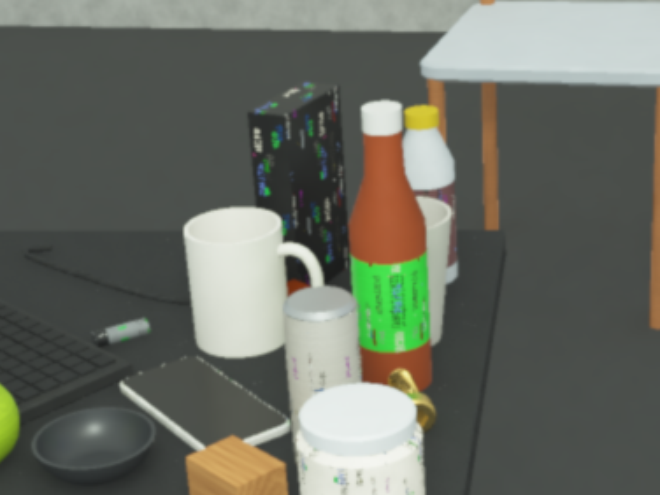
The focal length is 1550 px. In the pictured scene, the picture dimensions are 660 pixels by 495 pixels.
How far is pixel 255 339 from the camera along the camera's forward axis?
4.335 ft

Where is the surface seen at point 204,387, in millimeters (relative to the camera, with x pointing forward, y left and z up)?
(1261, 102, -114)

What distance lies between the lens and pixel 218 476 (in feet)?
3.51

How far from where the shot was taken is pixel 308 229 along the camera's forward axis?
1.41 meters

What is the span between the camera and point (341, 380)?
110.0 centimetres

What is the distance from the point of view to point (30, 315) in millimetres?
1400

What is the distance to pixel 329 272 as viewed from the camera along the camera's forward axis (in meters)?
1.46

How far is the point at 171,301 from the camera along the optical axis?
1434 mm

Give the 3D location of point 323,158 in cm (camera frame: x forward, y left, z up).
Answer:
(141.7, 0.6, 8.0)

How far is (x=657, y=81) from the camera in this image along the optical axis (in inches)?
99.69

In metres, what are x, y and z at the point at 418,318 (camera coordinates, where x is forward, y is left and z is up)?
(1.224, -0.070, -0.056)

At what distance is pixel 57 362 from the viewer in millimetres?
1304
